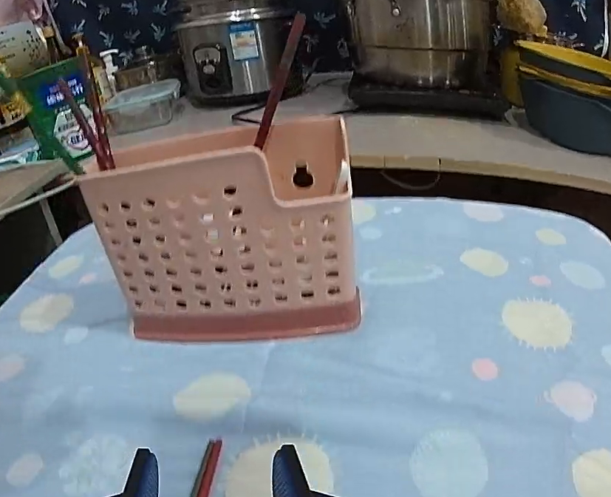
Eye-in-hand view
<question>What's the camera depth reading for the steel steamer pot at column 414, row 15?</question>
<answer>Estimated at 25.9 inches.</answer>
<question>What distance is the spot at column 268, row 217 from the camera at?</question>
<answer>Its depth is about 11.6 inches.</answer>
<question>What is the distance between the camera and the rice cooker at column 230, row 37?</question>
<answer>Roughly 31.6 inches.</answer>
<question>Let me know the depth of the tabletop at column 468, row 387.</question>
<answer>Estimated at 10.9 inches.</answer>
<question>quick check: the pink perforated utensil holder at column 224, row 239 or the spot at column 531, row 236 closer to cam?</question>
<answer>The pink perforated utensil holder at column 224, row 239 is closer to the camera.</answer>
